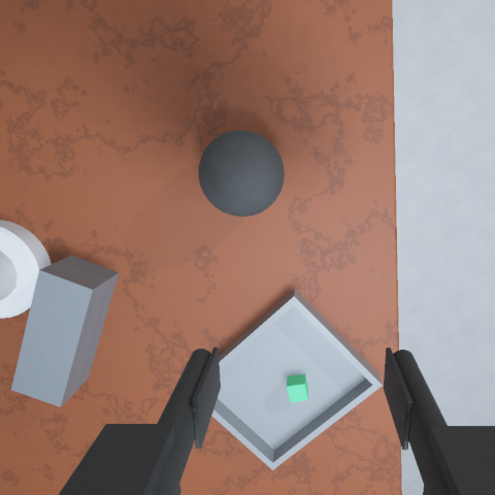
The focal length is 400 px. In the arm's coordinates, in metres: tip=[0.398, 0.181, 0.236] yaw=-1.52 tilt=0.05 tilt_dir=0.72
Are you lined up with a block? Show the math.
Block: at (297, 388)
Where the gripper would land: (308, 244)
Error right in the picture ≈ -0.010 m
Error up in the picture ≈ -0.134 m
Picture right, in the arm's axes = (cos(yaw), sin(yaw)) = (cos(-1.52), sin(-1.52)) = (0.051, -0.999)
Picture up, in the arm's axes = (-sin(yaw), cos(yaw)) = (0.999, 0.051)
Move = error right × picture right + error up × picture up = -0.010 × (0.051, -0.999) + (-0.134) × (0.999, 0.051) = (-0.134, 0.003) m
New position = tip + move = (0.398, 0.181) + (-0.134, 0.003) = (0.264, 0.184) m
Length of the move = √((-0.134)² + 0.003²) = 0.134 m
Lined up (within 0.02 m)? 0.134 ≥ 0.02, so no
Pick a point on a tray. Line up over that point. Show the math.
Tray: at (267, 373)
Where the gripper would land: (308, 244)
Error right in the picture ≈ -0.040 m
Error up in the picture ≈ -0.130 m
Picture right, in the arm's axes = (cos(yaw), sin(yaw)) = (cos(-1.52), sin(-1.52)) = (0.051, -0.999)
Picture up, in the arm's axes = (-sin(yaw), cos(yaw)) = (0.999, 0.051)
Move = error right × picture right + error up × picture up = -0.040 × (0.051, -0.999) + (-0.130) × (0.999, 0.051) = (-0.132, 0.033) m
New position = tip + move = (0.398, 0.181) + (-0.132, 0.033) = (0.266, 0.214) m
Length of the move = √((-0.132)² + 0.033²) = 0.136 m
Lined up before the move (within 0.02 m)? 0.136 ≥ 0.02, so no
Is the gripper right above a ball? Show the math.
Ball: at (241, 173)
Where the gripper would land: (308, 244)
Error right in the picture ≈ -0.047 m
Error up in the picture ≈ 0.066 m
Picture right, in the arm's axes = (cos(yaw), sin(yaw)) = (cos(-1.52), sin(-1.52)) = (0.051, -0.999)
Picture up, in the arm's axes = (-sin(yaw), cos(yaw)) = (0.999, 0.051)
Move = error right × picture right + error up × picture up = -0.047 × (0.051, -0.999) + 0.066 × (0.999, 0.051) = (0.064, 0.050) m
New position = tip + move = (0.398, 0.181) + (0.064, 0.050) = (0.462, 0.231) m
Length of the move = √(0.064² + 0.050²) = 0.081 m
Lined up (within 0.02 m)? 0.081 ≥ 0.02, so no
